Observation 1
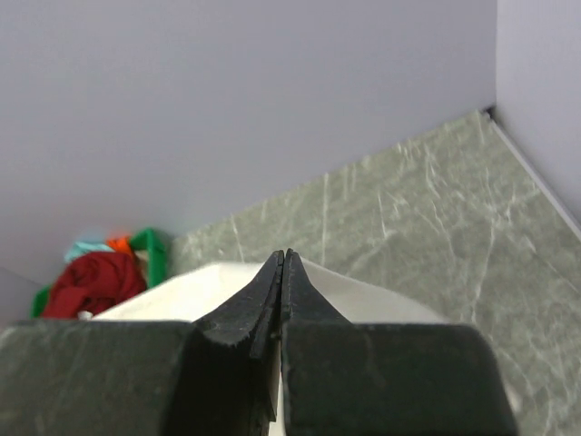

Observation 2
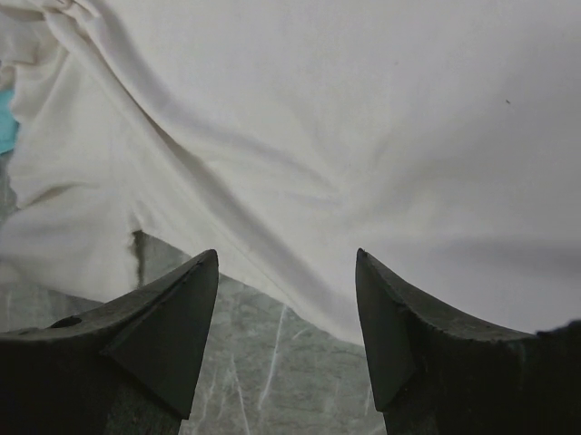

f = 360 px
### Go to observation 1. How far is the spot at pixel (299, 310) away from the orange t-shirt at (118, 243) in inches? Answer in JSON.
{"estimate_in": 34.2}

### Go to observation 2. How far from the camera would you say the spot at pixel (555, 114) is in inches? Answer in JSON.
{"estimate_in": 6.9}

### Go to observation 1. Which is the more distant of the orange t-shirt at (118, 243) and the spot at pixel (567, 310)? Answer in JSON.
{"estimate": "orange t-shirt at (118, 243)"}

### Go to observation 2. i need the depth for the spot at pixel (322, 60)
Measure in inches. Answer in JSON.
{"estimate_in": 9.2}

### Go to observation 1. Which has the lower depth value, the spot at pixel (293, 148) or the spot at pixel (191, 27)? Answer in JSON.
{"estimate": "spot at pixel (191, 27)"}

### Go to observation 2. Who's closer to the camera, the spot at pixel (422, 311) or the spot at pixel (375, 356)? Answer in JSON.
{"estimate": "spot at pixel (422, 311)"}

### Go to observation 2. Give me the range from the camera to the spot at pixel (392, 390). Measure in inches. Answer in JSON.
{"estimate_in": 3.5}

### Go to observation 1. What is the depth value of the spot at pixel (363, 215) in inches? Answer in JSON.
{"estimate_in": 27.0}

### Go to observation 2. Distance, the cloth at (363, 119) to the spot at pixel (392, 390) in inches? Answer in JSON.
{"estimate_in": 6.8}

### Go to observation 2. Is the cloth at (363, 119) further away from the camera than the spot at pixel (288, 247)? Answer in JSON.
{"estimate": false}

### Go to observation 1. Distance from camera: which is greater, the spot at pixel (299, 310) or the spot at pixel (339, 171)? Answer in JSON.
{"estimate": "spot at pixel (339, 171)"}

